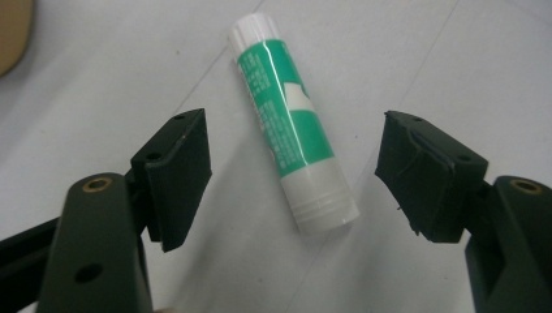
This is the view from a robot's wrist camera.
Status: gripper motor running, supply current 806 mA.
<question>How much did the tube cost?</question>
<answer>Can't tell from the photo.</answer>
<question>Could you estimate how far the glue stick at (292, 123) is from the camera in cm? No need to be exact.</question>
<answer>It's about 11 centimetres away.</answer>
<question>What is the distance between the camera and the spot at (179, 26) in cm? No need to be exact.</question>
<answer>Approximately 15 centimetres.</answer>
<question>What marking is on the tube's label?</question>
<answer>The label has small lines of pale printed text on it.</answer>
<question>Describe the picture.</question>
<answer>A white and green tube that looks like a glue stick lies on a pale surface between two dark gripper fingers.</answer>
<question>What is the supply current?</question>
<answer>The supply current is 806 mA.</answer>
